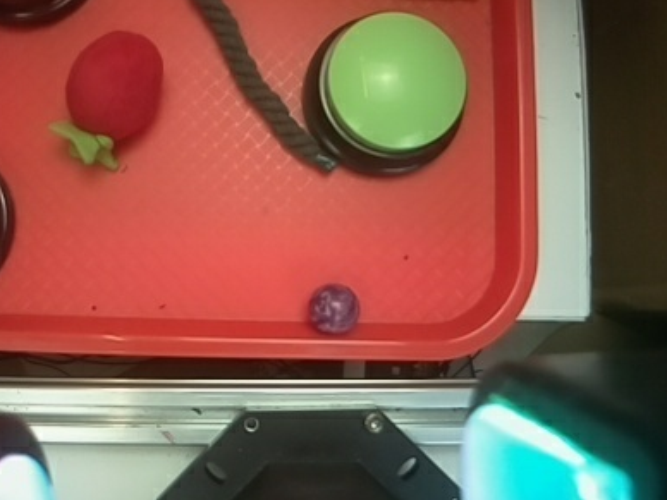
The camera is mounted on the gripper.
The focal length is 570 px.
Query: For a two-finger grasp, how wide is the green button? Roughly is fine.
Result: ~7 cm.
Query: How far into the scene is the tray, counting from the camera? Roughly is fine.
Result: ~30 cm.
